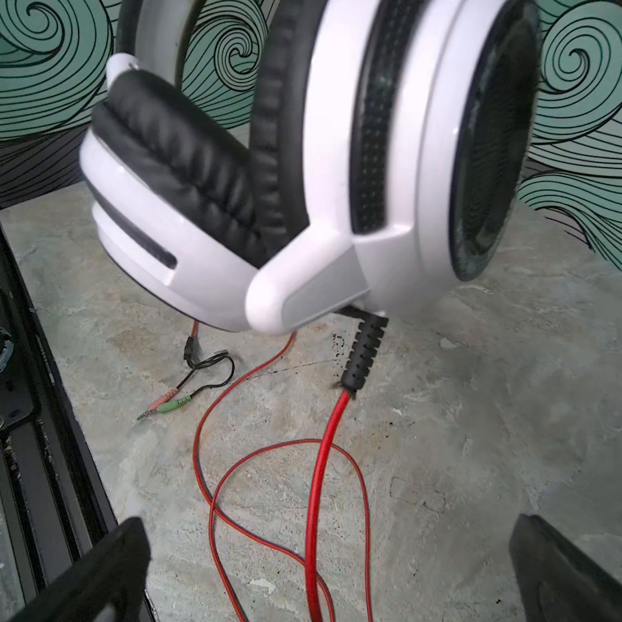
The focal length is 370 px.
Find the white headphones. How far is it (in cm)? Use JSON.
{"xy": [357, 212], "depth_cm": 9.0}
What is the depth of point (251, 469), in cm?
38.1
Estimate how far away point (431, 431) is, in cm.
41.2
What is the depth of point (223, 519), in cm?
35.2
